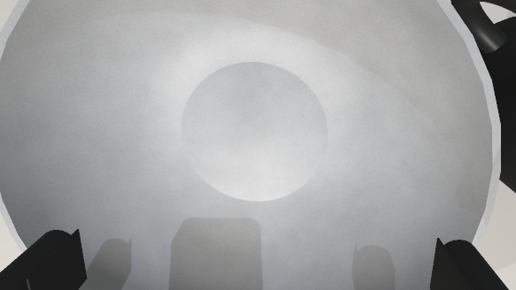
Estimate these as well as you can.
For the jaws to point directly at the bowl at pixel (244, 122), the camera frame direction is up.
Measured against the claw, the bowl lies left.
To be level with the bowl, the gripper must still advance eight centimetres.
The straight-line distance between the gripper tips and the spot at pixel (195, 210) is ten centimetres.
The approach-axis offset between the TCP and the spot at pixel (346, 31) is seven centimetres.
